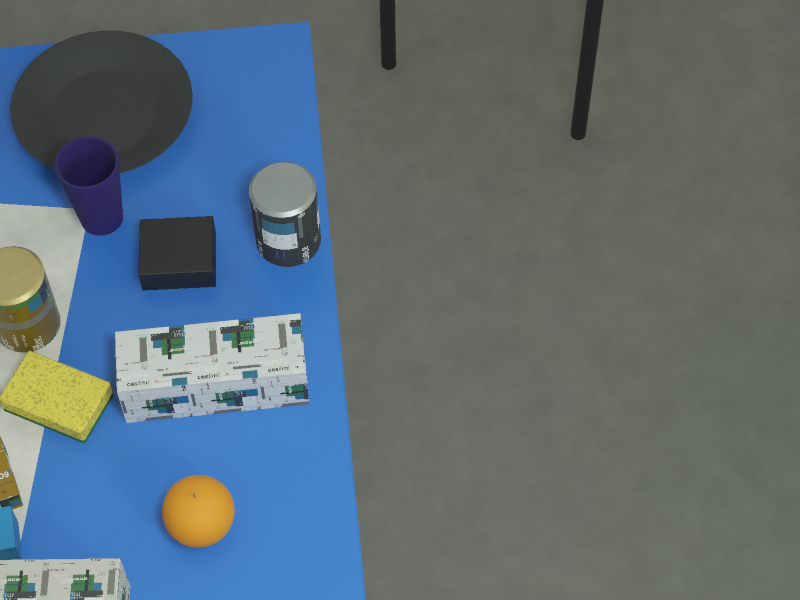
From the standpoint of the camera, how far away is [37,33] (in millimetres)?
3372

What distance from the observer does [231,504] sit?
1.828 meters

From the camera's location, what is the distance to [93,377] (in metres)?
1.925

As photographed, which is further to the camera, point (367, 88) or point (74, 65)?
point (367, 88)

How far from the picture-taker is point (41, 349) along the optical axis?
6.481ft

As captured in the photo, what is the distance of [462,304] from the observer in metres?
3.060

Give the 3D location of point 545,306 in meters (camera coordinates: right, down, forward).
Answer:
(0.249, 0.011, 3.056)

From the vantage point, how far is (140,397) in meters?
1.882

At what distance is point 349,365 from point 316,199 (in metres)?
1.063

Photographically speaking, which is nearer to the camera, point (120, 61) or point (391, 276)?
point (120, 61)

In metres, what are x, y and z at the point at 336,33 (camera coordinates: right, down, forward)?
(-0.119, -0.501, 3.366)

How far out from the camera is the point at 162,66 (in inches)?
84.94

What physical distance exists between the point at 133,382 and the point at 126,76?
465 mm

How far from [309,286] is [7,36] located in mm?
1572

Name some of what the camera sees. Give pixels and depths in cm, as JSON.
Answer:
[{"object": "plate", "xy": [102, 97], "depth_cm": 214.9}, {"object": "box", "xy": [211, 368], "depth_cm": 187.8}]

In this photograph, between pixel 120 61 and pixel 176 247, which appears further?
pixel 120 61

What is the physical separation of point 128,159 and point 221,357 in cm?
33.0

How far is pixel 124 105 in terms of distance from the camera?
7.028ft
